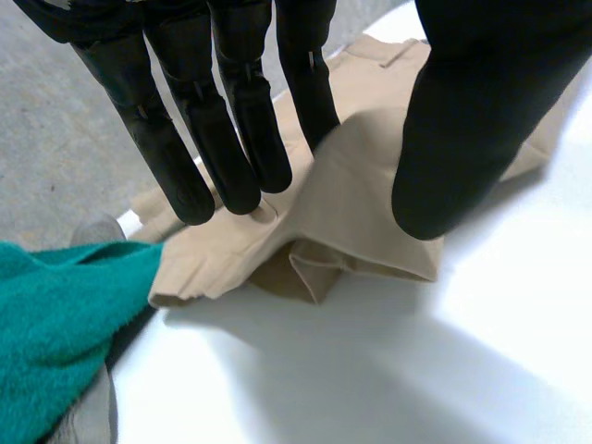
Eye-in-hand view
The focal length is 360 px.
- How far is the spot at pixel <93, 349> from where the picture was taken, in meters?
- Approximately 0.24 m.
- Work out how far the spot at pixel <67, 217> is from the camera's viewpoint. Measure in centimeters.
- Approximately 62 cm.
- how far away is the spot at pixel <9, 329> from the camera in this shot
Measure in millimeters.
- Approximately 214 mm.
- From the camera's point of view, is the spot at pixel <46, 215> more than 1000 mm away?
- No.
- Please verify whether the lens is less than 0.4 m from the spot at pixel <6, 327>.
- Yes.
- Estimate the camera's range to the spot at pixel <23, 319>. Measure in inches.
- Approximately 9 in.
